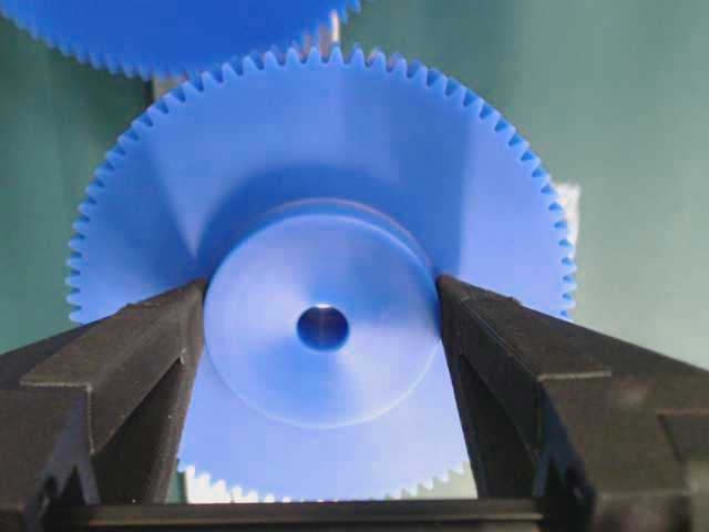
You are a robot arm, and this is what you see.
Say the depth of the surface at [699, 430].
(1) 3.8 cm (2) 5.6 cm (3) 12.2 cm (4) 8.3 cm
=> 4
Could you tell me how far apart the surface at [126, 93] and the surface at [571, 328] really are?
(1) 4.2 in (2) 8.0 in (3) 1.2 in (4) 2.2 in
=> 2
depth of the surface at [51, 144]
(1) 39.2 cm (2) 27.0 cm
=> 2
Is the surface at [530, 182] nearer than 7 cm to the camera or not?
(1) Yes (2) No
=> 2
